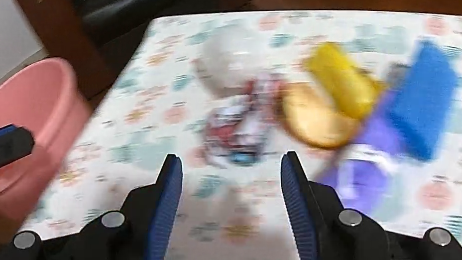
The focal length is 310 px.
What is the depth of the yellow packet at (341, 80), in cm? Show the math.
Physical span ≈ 3.4 cm
Edges: (328, 96), (356, 65)
Span in pixels = √((356 - 328)² + (96 - 65)²) = 42 px
Depth = focal length · physical span / span in pixels = 310 · 3.4 / 42 = 25.1 cm
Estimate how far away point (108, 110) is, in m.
0.307
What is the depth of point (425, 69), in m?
0.195
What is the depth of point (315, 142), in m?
0.217
